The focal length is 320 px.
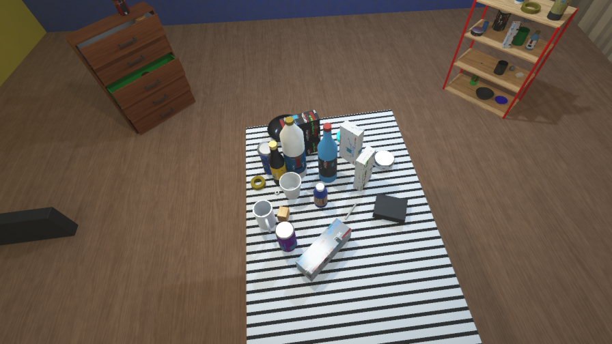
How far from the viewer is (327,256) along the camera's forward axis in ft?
3.50

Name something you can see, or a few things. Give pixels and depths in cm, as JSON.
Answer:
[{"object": "box", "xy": [324, 249], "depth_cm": 108.0}, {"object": "can", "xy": [286, 236], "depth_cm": 106.2}, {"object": "bottle", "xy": [293, 148], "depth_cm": 117.3}]

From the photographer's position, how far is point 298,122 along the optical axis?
1.26 m

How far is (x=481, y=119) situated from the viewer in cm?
254.8

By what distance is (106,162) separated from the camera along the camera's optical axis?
2534 mm

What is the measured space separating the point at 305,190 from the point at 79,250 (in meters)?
1.75

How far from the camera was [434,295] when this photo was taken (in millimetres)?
1041

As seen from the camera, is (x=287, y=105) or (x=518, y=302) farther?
(x=287, y=105)

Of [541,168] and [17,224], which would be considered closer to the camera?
[17,224]

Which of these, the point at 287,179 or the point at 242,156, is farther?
the point at 242,156

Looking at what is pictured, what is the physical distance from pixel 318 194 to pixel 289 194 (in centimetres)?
12.6

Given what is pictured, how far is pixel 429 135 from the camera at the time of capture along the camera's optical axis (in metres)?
2.49

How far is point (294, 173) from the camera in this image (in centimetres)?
124.9

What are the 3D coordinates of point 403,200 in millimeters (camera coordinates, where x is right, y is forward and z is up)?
(371, 1216, -108)

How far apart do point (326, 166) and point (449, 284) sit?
22.98 inches

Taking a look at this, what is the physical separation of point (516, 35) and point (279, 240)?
2247 mm

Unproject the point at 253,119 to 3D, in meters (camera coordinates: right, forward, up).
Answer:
(-0.444, 2.710, 0.444)

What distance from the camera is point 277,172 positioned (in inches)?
49.30
